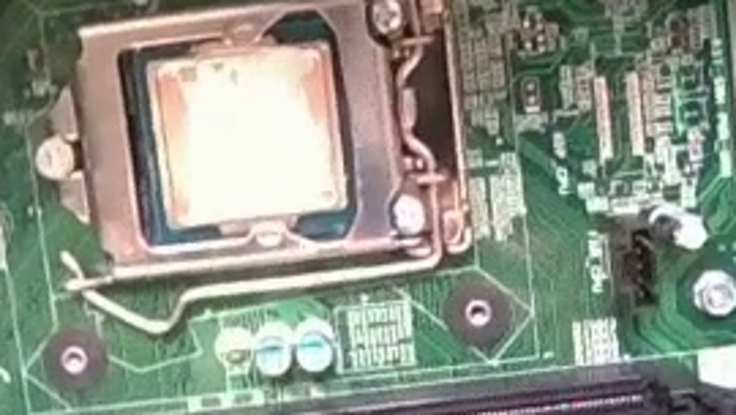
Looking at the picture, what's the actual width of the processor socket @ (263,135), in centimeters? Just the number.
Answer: 4.6
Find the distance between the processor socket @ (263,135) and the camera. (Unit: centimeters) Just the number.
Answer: 18.9
